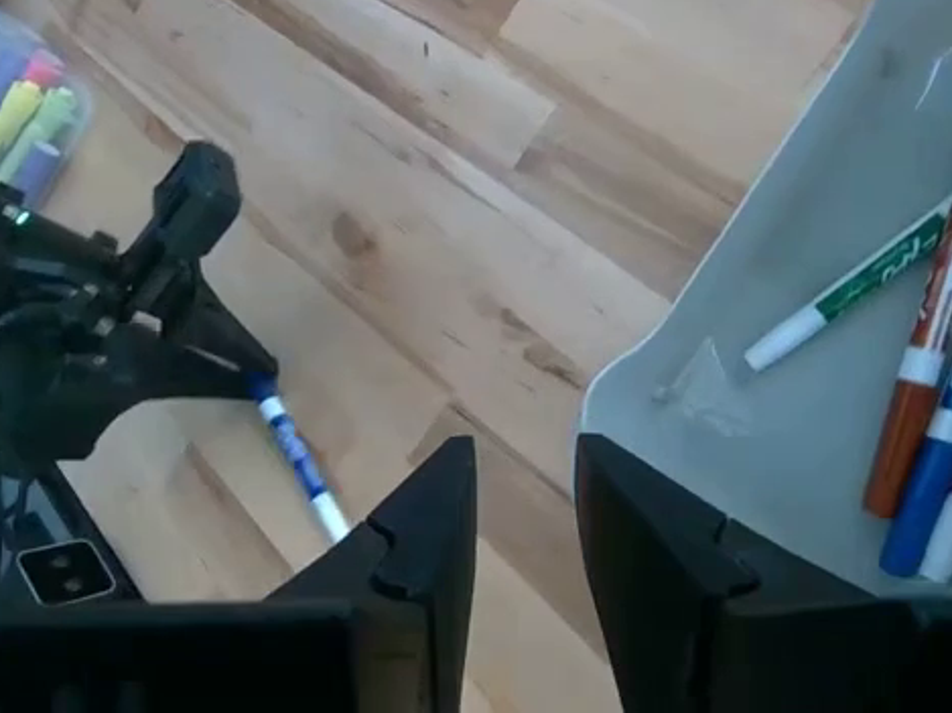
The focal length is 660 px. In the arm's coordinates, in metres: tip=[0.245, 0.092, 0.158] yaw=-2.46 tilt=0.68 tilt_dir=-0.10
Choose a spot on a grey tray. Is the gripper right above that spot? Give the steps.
Grey tray: at (762, 427)
Going straight down, the gripper lands at: (713, 434)
Offset right in the image ≈ 0.017 m
Offset up in the image ≈ 0.003 m
Image right, in the arm's axes = (cos(yaw), sin(yaw)) = (cos(-2.46), sin(-2.46)) = (-0.777, -0.630)
Image up, in the arm's axes = (-sin(yaw), cos(yaw)) = (0.630, -0.777)
Move = offset right × image right + offset up × image up = 0.017 × (-0.777, -0.630) + 0.003 × (0.630, -0.777) = (-0.011, -0.013) m
Goal = tip + move = (0.245, 0.092) + (-0.011, -0.013) = (0.234, 0.079) m
Distance to move = √((-0.011)² + (-0.013)²) = 0.017 m
Lined up (within 0.02 m)? 0.017 < 0.02, so yes
